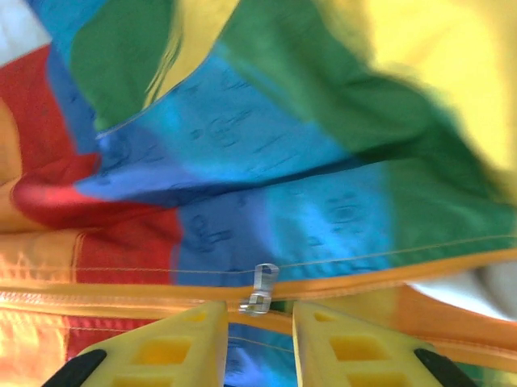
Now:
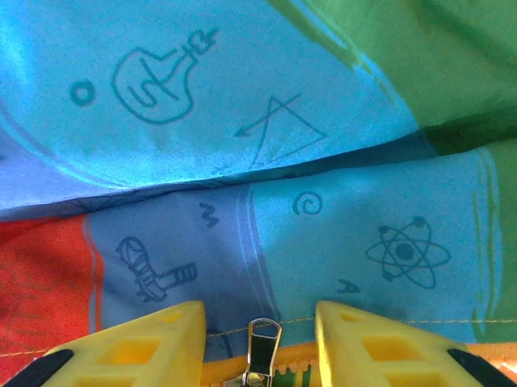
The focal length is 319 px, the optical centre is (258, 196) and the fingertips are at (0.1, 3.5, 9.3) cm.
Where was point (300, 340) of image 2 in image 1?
[291, 278]
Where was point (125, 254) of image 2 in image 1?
[194, 223]
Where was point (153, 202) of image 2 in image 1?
[215, 198]
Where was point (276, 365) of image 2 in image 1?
[274, 293]
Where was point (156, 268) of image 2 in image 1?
[210, 231]
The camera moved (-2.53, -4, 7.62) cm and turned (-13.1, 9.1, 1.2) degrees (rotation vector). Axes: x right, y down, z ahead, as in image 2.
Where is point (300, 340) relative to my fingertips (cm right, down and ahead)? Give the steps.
Same point in image 1: (291, 278)
Lens distortion: small
Without the rotation = (291, 278) rotated by (13.1, -9.1, -1.2) degrees = (241, 203)
Shift in y = 203 - 340 = -137 px
Pixels from centre = 203 - 196 = 7 px
Depth = (focal length × move down - pixels from centre × move ahead) / shift = (319 × (-4) - 7 × 7.62) / (-137) = (-1276 - 53.34) / (-137) = -1329.34 / (-137) = 9.7 cm
Right of the camera = (x - centre x) × depth / focal length = (300 - 258) × 9.7 / 319 = 1.3 cm
Down from the camera = (y - centre y) × depth / focal length = (340 - 196) × 9.7 / 319 = 4.4 cm
Offset = (right, down, depth) - fingertips = (1.3, 4.4, 9.7) - (0.1, 3.5, 9.3) = (1.2, 0.9, 0.4) cm
Between the fingers? yes
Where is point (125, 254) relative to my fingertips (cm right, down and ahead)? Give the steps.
Same point in image 1: (194, 223)
Lens distortion: small
Without the rotation = (194, 223) rotated by (13.1, -9.1, -1.2) degrees = (138, 151)
Shift in y = 151 - 254 = -103 px
Pixels from centre = 151 - 196 = -45 px
Depth = (focal length × move down - pixels from centre × move ahead) / shift = (319 × (-4) - (-45) × 7.62) / (-103) = (-1276 - (-342.9)) / (-103) = -933.1 / (-103) = 9.1 cm
Right of the camera = (x - centre x) × depth / focal length = (125 - 258) × 9.1 / 319 = -3.8 cm
Down from the camera = (y - centre y) × depth / focal length = (254 - 196) × 9.1 / 319 = 1.7 cm
Offset = (right, down, depth) - fingertips = (-3.8, 1.7, 9.1) - (0.1, 3.5, 9.3) = (-3.9, -1.8, -0.2) cm
Between the fingers? maybe
